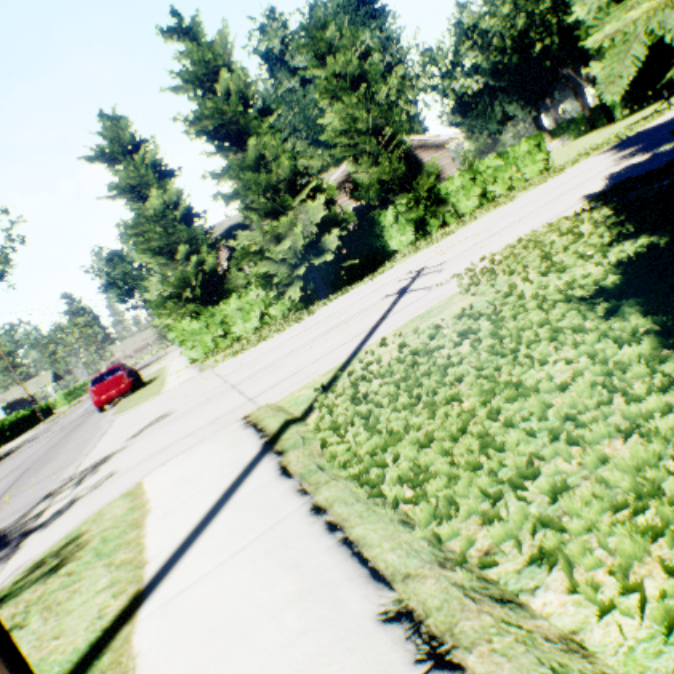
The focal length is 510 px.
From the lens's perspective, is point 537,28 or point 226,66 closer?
point 226,66

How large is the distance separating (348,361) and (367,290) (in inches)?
331

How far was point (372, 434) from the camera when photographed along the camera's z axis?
4093mm

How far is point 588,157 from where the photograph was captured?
72.1 ft

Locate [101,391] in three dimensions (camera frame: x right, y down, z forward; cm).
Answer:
(-999, 222, 2286)

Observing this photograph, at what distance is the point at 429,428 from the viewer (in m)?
3.63

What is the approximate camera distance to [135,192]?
24.3 metres

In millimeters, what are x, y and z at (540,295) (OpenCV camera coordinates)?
(2137, -447, 5221)

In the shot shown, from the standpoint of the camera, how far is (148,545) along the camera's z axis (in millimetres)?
4257

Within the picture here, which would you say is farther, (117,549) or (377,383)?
(377,383)

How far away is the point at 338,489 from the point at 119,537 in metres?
2.56

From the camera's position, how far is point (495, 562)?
7.02ft

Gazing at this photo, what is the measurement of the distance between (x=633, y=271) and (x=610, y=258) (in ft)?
3.34

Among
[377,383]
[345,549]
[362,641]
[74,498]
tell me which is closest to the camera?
[362,641]

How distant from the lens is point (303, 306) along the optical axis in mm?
23498

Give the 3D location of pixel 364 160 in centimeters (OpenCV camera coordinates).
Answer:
(140, -882, 2481)

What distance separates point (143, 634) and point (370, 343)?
5.24m

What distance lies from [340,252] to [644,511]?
22.9m

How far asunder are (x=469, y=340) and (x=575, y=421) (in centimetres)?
259

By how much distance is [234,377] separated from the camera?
12.2 meters

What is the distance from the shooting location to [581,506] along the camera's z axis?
82.5 inches

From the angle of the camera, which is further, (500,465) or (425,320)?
(425,320)

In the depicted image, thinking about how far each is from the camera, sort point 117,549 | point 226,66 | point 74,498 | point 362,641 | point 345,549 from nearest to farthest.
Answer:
point 362,641 → point 345,549 → point 117,549 → point 74,498 → point 226,66
